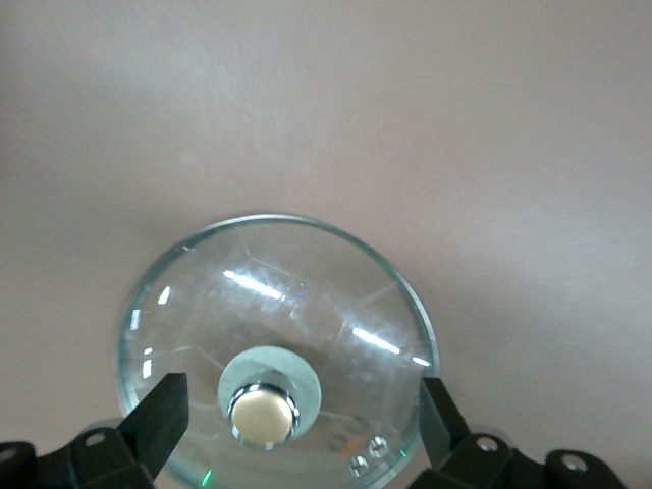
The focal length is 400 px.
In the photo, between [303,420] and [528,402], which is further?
[528,402]

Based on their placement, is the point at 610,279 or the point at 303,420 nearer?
the point at 303,420

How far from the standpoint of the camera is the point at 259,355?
26.5 cm

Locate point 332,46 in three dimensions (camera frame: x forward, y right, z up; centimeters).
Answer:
(26.6, 0.2, 13.7)

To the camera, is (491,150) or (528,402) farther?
(528,402)

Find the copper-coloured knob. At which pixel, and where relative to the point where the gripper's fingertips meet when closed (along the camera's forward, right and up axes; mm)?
[263, 415], offset (78, -30, -40)

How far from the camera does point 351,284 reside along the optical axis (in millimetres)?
291

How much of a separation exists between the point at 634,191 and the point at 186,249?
0.32m

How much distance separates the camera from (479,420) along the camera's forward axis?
0.999 ft

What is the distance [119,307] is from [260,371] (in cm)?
12.6

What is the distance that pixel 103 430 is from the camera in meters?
0.11

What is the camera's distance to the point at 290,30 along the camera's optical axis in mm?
265

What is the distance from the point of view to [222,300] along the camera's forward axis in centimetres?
29.5

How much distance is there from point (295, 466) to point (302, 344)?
103 mm

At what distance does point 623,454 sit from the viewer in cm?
30.6

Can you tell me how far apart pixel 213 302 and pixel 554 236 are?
0.833 feet

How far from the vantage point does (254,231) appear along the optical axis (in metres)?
0.29

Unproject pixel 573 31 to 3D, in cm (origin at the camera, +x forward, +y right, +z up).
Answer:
(26.1, 16.3, 14.5)
